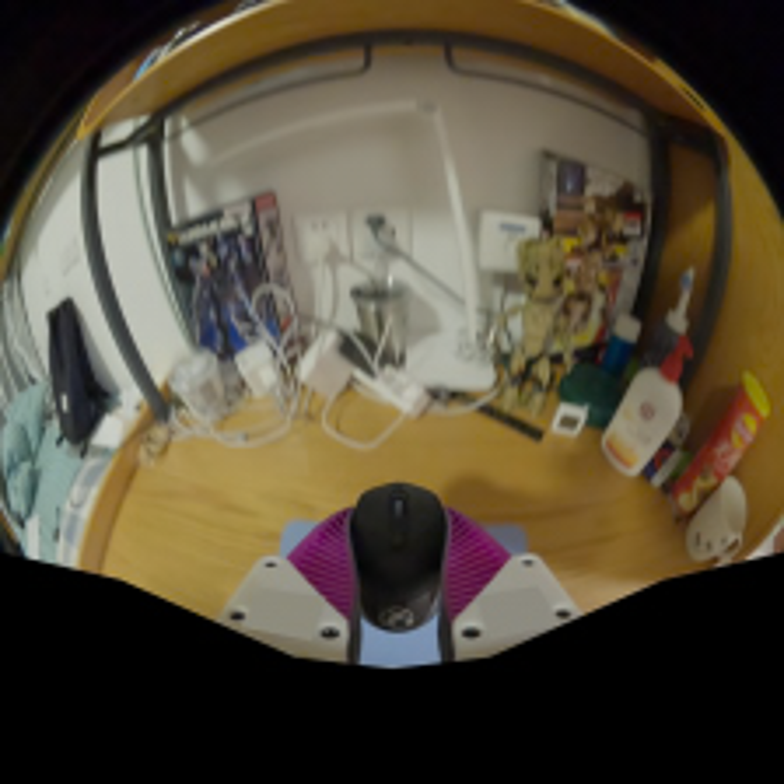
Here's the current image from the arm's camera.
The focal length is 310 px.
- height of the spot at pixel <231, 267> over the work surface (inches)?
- about 8.0 in
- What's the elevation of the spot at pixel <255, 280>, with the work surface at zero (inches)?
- about 6.9 in
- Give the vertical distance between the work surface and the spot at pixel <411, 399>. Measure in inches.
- about 1.4 in
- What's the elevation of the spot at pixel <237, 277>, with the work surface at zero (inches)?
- about 7.3 in
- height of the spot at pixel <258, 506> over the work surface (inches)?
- about 0.0 in
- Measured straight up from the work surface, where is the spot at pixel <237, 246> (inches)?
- about 9.2 in
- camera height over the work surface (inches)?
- about 12.3 in
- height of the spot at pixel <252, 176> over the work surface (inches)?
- about 13.5 in
